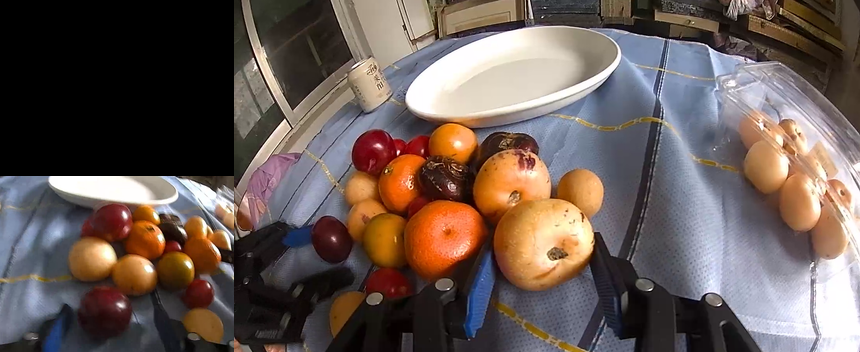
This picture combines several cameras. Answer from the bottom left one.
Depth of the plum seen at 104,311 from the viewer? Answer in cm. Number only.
10
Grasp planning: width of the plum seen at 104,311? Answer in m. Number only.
0.04
